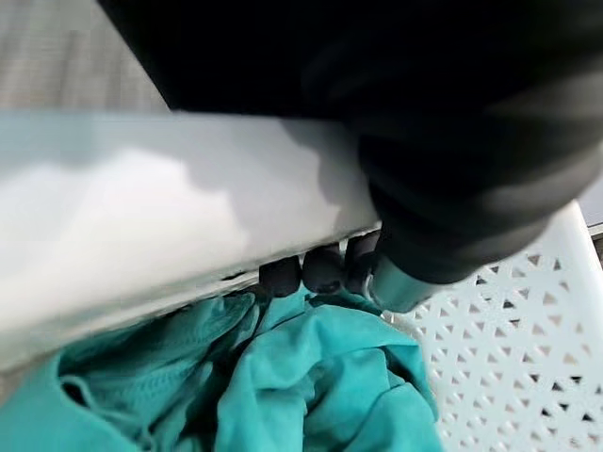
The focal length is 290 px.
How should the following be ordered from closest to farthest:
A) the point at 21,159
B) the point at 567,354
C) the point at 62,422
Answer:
1. the point at 21,159
2. the point at 62,422
3. the point at 567,354

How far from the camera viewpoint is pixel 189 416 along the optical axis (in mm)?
126

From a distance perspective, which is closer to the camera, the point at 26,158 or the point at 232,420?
the point at 26,158

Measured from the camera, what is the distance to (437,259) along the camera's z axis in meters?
0.066

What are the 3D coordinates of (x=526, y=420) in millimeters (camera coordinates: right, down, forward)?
(126, 103, 170)

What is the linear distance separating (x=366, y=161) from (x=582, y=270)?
0.467 feet

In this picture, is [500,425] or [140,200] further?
[500,425]

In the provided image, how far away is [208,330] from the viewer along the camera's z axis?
0.143 meters

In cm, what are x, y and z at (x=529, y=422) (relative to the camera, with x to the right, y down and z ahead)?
(12.7, 10.3, 16.9)

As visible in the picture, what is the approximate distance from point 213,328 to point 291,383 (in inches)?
1.82

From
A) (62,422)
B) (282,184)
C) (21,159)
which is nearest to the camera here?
(21,159)

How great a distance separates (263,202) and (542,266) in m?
0.156

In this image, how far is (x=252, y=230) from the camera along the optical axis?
6.3 centimetres

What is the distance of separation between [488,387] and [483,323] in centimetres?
4.2

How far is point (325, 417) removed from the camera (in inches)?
5.85

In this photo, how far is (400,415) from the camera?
0.154 meters

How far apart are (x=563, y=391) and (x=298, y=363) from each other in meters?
0.140

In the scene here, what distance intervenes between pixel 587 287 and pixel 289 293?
138mm

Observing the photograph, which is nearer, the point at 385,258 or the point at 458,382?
the point at 385,258

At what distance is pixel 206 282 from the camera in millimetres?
76

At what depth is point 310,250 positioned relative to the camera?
10.4 centimetres

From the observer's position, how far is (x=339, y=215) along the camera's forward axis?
7.4 centimetres

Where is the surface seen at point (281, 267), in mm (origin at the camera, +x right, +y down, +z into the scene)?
(-10, 9, 110)
